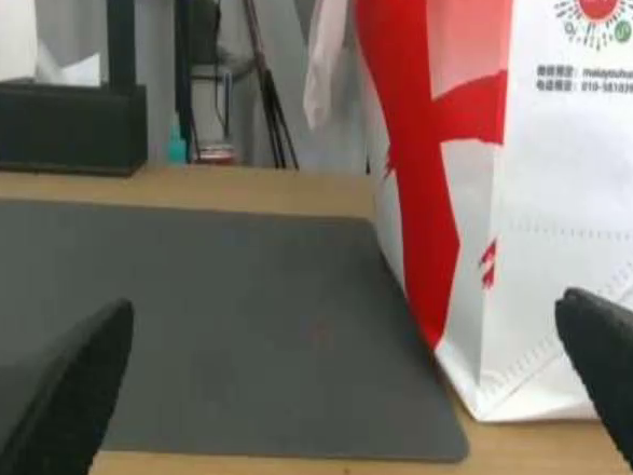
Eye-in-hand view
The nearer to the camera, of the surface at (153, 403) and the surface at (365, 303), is the surface at (153, 403).
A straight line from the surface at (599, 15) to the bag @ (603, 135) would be 4.6 cm long.
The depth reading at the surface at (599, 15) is 28.1 cm.
